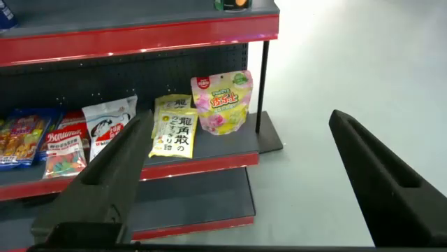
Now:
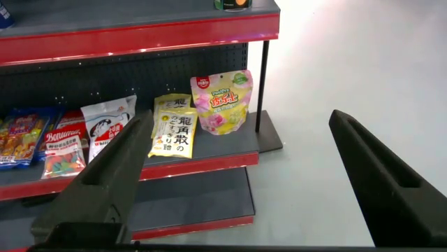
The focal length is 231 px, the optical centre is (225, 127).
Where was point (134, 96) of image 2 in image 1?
[135, 96]
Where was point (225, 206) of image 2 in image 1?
[226, 207]
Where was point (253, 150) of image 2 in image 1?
[253, 150]
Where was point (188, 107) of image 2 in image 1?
[188, 107]
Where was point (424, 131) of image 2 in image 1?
[425, 132]
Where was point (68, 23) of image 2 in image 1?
[70, 24]
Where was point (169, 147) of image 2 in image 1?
[169, 147]
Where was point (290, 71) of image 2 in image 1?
[290, 71]
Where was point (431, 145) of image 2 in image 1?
[431, 145]
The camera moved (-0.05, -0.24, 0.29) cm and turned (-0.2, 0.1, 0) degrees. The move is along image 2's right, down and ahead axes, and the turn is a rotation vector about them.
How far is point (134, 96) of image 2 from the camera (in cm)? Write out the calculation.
In image 1: (135, 96)
Lens distortion: small
With the camera's turn undone = (135, 96) rotated by (0.2, -0.1, 0) degrees = (134, 95)
Disparity in y = 95 − 96 = -1 px, too small to triangulate
Depth by eye ≈ 84.2 cm
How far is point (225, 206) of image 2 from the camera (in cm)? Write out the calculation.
In image 1: (226, 207)
Lens distortion: small
With the camera's turn undone = (226, 207) rotated by (0.2, -0.1, 0) degrees = (226, 206)
Disparity in x = 226 − 225 = 1 px, too small to triangulate
Depth by eye ≈ 104.1 cm
